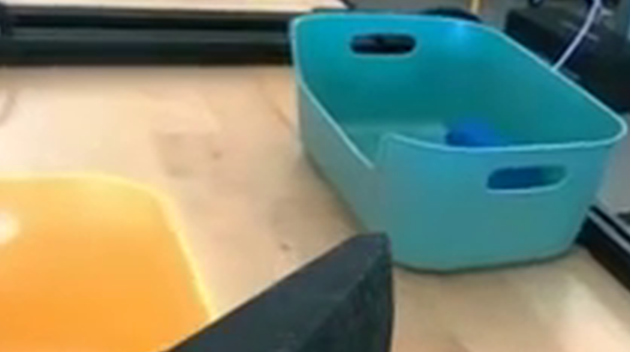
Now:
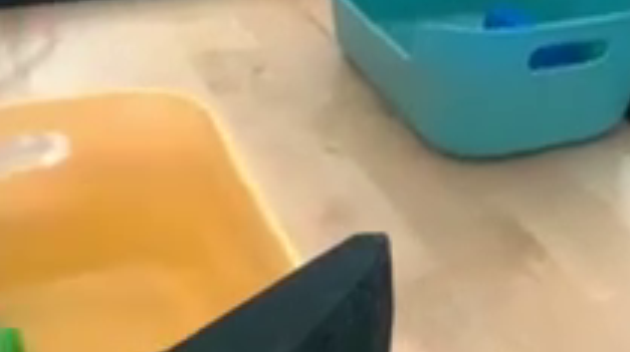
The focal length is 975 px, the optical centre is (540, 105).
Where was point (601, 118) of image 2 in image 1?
[552, 242]
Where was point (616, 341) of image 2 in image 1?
out of view
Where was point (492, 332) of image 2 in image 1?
out of view
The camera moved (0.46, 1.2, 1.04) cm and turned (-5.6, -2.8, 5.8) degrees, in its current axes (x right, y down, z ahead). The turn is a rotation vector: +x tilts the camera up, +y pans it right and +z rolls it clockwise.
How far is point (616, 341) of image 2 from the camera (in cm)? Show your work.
Match in image 1: out of view, so can't triangulate
Estimated depth ≈ 37.1 cm
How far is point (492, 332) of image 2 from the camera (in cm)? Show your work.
Match in image 1: out of view, so can't triangulate
Estimated depth ≈ 37.1 cm
